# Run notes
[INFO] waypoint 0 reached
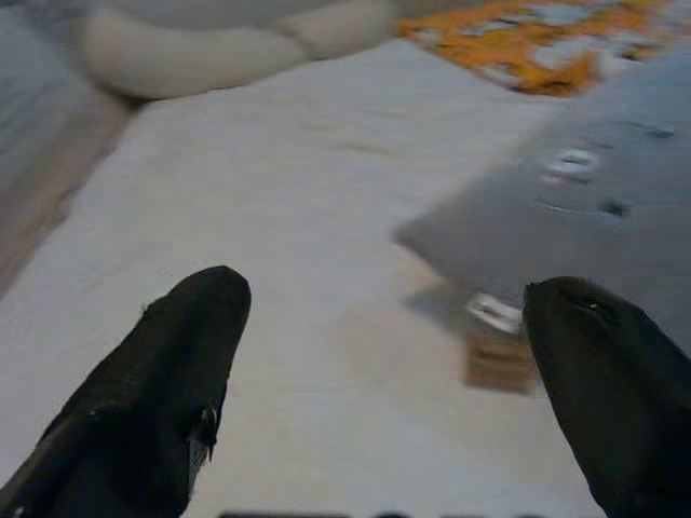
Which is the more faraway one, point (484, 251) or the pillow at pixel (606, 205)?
point (484, 251)
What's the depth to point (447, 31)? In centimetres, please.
102.2
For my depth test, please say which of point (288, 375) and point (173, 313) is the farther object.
point (288, 375)
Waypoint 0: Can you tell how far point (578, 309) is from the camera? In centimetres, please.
8.1
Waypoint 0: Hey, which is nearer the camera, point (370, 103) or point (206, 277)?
point (206, 277)
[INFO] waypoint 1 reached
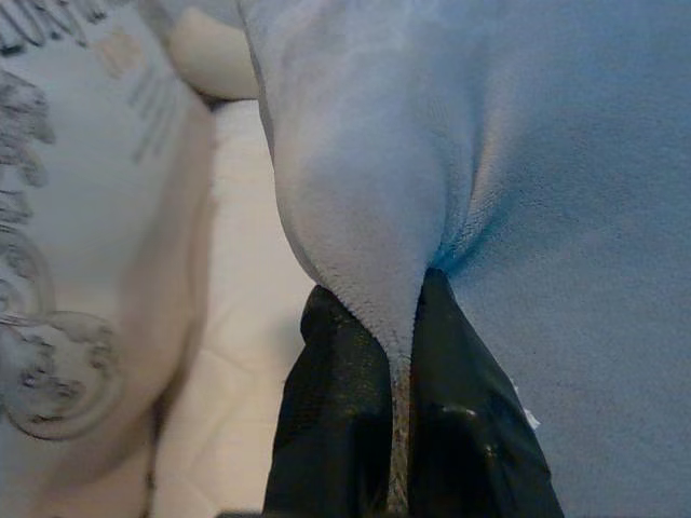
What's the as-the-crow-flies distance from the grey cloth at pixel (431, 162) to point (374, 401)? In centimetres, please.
5.3
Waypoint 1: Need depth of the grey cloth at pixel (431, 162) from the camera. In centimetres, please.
9.2
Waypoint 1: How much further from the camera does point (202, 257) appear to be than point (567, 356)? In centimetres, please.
43.2
